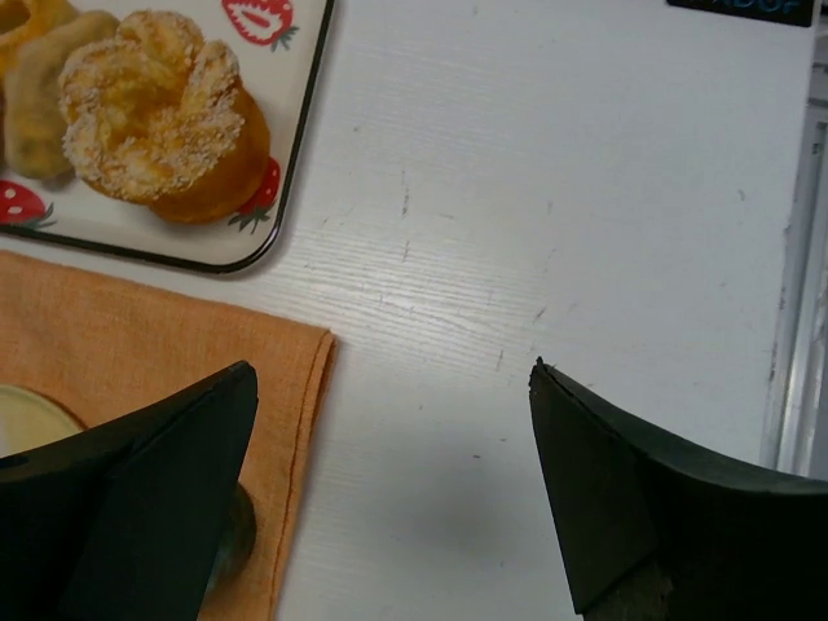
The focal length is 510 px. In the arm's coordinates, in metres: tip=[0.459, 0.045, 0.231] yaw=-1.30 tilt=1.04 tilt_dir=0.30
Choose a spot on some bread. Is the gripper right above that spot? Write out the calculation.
Bread: at (168, 135)
Where the gripper would land: (418, 386)
Offset right in the image ≈ -0.150 m
Offset up in the image ≈ 0.148 m
Image right, in the arm's axes = (cos(yaw), sin(yaw)) = (cos(-1.30), sin(-1.30)) = (0.267, -0.964)
Image up, in the arm's axes = (-sin(yaw), cos(yaw)) = (0.964, 0.267)
Move = offset right * image right + offset up * image up = -0.150 * (0.267, -0.964) + 0.148 * (0.964, 0.267) = (0.103, 0.184) m
Goal = tip + move = (0.459, 0.045) + (0.103, 0.184) = (0.562, 0.229) m
Length of the move = sqrt(0.103^2 + 0.184^2) = 0.211 m
Lined up (within 0.02 m)? 0.211 >= 0.02, so no
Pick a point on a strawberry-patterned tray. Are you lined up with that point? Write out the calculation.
Strawberry-patterned tray: at (274, 35)
Where the gripper would land: (418, 386)
Offset right in the image ≈ -0.112 m
Offset up in the image ≈ 0.267 m
Image right, in the arm's axes = (cos(yaw), sin(yaw)) = (cos(-1.30), sin(-1.30)) = (0.267, -0.964)
Image up, in the arm's axes = (-sin(yaw), cos(yaw)) = (0.964, 0.267)
Move = offset right * image right + offset up * image up = -0.112 * (0.267, -0.964) + 0.267 * (0.964, 0.267) = (0.227, 0.179) m
Goal = tip + move = (0.459, 0.045) + (0.227, 0.179) = (0.686, 0.224) m
Length of the move = sqrt(0.227^2 + 0.179^2) = 0.289 m
Lined up (within 0.02 m)? 0.289 >= 0.02, so no
